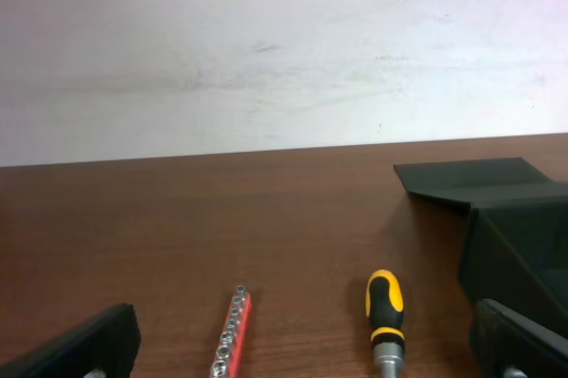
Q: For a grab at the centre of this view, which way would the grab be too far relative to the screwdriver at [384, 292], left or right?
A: left
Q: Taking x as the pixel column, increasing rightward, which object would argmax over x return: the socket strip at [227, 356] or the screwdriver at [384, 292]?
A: the screwdriver
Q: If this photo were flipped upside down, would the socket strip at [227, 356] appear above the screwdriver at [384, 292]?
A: yes
